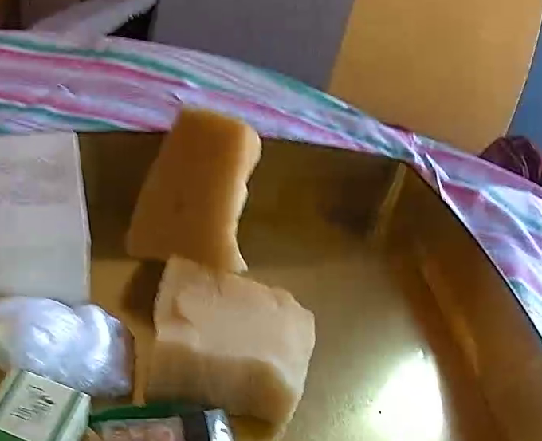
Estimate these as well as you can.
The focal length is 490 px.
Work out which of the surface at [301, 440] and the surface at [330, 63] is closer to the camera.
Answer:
surface at [301, 440]
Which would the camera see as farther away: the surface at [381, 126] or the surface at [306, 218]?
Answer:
surface at [381, 126]
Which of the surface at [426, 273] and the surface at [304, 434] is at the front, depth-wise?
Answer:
surface at [304, 434]
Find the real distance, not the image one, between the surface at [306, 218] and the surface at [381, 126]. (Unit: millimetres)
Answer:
219
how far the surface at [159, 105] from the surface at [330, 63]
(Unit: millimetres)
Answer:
631
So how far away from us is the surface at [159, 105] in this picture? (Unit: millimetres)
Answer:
415
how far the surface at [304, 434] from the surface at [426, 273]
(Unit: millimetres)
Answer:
153
